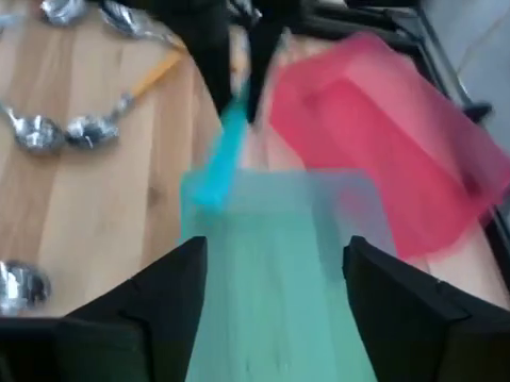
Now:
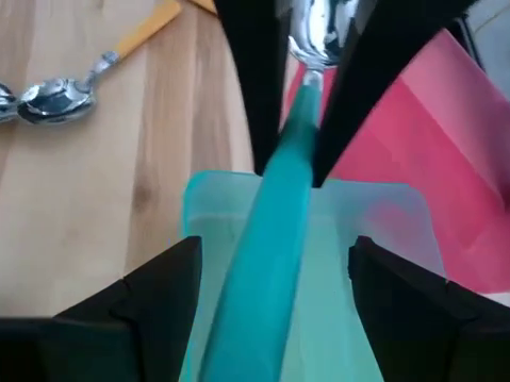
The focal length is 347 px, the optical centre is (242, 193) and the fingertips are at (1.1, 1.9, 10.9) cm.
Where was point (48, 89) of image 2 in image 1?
[84, 123]
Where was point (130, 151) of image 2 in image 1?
[144, 166]
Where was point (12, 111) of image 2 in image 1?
[59, 139]
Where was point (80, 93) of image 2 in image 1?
[107, 124]
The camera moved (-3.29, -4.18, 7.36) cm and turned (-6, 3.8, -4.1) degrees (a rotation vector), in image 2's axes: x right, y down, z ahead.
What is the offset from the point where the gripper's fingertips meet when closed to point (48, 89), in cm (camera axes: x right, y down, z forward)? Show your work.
In image 1: (84, 123)
Lens distortion: small
Corrected for the turn = (84, 123) rotated by (6, -3.8, 4.1) degrees = (57, 68)
Disparity in y = 68 - 89 = -21 px
Pixels from centre = 68 - 193 = -125 px
Depth = (focal length * move down - pixels from centre * move ahead) / disparity = (347 * (-4.18) - (-125) * 7.36) / (-21) = (-1450.46 - (-920)) / (-21) = -530.46 / (-21) = 25.3 cm
Right of the camera ≈ -14.4 cm
Down from the camera ≈ -7.7 cm
Offset = (right, down, depth) - fingertips = (-14.4, -7.7, 25.3) - (1.1, 1.9, 10.9) = (-15.5, -9.6, 14.4) cm
If I closed now, would that point be between the fingertips? no
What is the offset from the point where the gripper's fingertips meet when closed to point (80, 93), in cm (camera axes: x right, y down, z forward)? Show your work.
In image 1: (107, 124)
Lens distortion: small
Corrected for the turn = (107, 124) rotated by (6, -3.8, 4.1) degrees = (82, 72)
Disparity in y = 72 - 93 = -21 px
Pixels from centre = 72 - 193 = -121 px
Depth = (focal length * move down - pixels from centre * move ahead) / disparity = (347 * (-4.18) - (-121) * 7.36) / (-21) = (-1450.46 - (-890.56)) / (-21) = -559.9 / (-21) = 26.7 cm
Right of the camera ≈ -12.6 cm
Down from the camera ≈ -7.8 cm
Offset = (right, down, depth) - fingertips = (-12.6, -7.8, 26.7) - (1.1, 1.9, 10.9) = (-13.7, -9.7, 15.8) cm
If I closed now, would that point be between the fingertips? no
